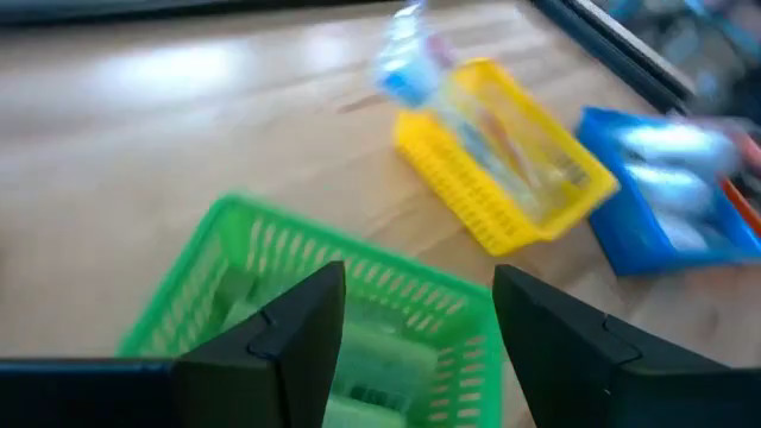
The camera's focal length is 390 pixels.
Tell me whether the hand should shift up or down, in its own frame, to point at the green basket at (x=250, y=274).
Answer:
down
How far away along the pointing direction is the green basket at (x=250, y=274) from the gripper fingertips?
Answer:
7.6 cm
